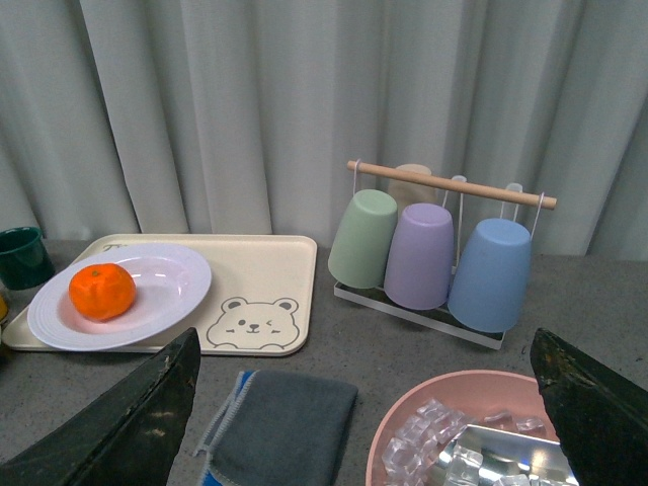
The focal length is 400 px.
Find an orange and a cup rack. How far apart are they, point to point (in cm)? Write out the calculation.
Orange: at (102, 291), depth ≈ 50.2 cm
Cup rack: at (439, 319), depth ≈ 50.8 cm
Difference across the image ≈ 42.5 cm
Depth difference = 50.8 - 50.2 = 0.6 cm
Distance = √(difference across the image² + depth difference²) = √(42.5² + 0.6²) = 42.5 cm
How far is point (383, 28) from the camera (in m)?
0.536
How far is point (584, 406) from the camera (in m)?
0.081
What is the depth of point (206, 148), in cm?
59.6
